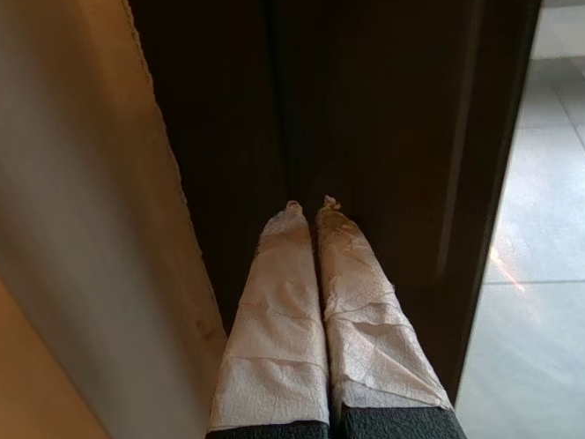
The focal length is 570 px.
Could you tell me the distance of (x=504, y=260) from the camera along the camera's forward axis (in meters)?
1.38

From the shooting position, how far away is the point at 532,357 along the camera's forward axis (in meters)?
1.20

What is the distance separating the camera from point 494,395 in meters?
1.15

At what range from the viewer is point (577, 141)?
1.64 meters

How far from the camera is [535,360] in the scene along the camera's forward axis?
47.07 inches

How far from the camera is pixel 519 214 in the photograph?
148.0cm

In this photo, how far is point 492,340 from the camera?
1.23m

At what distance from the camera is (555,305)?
4.228 ft

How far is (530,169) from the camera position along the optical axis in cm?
158.5
